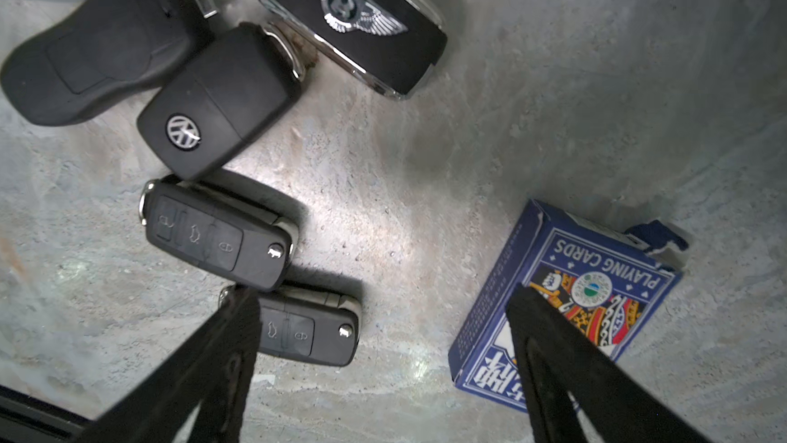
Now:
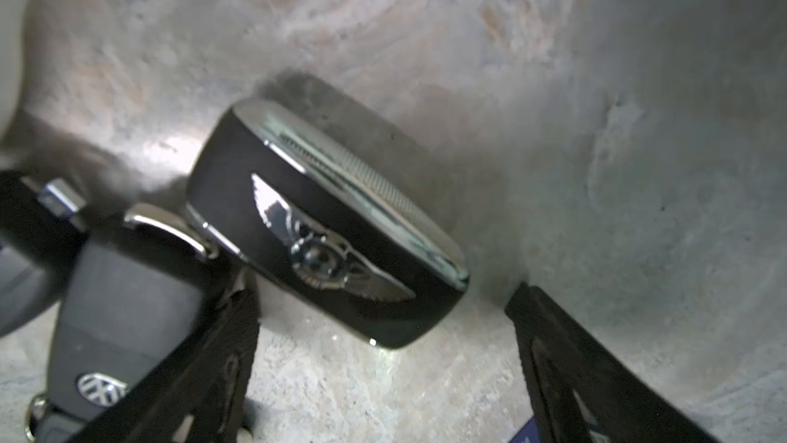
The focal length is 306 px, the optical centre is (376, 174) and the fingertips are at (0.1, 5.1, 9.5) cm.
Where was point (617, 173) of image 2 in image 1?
out of view
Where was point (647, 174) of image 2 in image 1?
out of view
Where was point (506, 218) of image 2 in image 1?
[477, 6]
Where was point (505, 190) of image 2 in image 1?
out of view
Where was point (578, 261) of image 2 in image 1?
[538, 42]
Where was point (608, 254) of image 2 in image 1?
[562, 33]
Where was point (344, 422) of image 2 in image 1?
[369, 224]
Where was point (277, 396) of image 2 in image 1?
[316, 195]
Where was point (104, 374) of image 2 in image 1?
[191, 119]
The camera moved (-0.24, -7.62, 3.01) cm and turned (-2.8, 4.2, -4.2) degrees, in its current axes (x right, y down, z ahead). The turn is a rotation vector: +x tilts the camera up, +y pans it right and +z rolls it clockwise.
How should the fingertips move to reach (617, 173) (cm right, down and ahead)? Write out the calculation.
In image 1: out of view, so can't triangulate
Depth by eye ≈ 8.6 cm
Right of the camera = (x - centre x) * depth / focal length = (617 - 376) * 8.6 / 306 = 6.8 cm
Down from the camera = (y - centre y) * depth / focal length = (173 - 174) * 8.6 / 306 = 0.0 cm
From the fingertips = (right, down, depth) - fingertips = (6.8, 0.0, 8.6) - (0.1, 5.1, 9.5) = (6.7, -5.1, -0.9) cm
Between the fingers? no
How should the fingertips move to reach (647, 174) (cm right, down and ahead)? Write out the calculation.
In image 1: out of view, so can't triangulate
Depth by eye ≈ 8.6 cm
Right of the camera = (x - centre x) * depth / focal length = (647 - 376) * 8.6 / 306 = 7.6 cm
Down from the camera = (y - centre y) * depth / focal length = (174 - 174) * 8.6 / 306 = 0.0 cm
From the fingertips = (right, down, depth) - fingertips = (7.6, 0.0, 8.6) - (0.1, 5.1, 9.5) = (7.5, -5.1, -0.9) cm
Between the fingers? no
